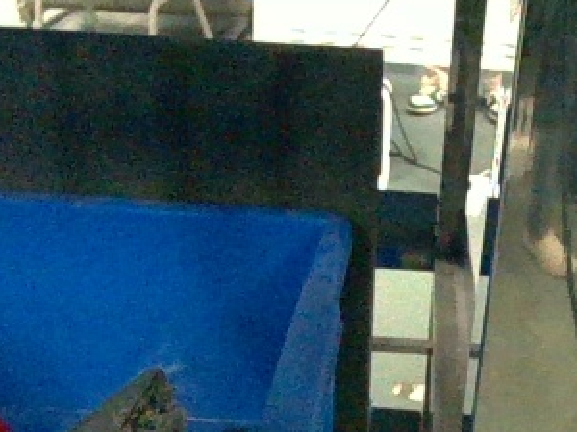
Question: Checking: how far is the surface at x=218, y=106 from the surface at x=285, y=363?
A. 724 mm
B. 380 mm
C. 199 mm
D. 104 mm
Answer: C

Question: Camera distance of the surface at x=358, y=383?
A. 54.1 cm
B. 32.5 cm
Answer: A

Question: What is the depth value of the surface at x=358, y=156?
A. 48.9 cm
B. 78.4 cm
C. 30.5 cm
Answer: A

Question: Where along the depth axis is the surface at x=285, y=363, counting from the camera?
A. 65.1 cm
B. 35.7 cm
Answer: B

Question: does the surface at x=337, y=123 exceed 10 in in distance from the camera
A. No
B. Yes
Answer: B

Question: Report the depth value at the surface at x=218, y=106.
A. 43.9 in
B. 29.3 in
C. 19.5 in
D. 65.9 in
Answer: C

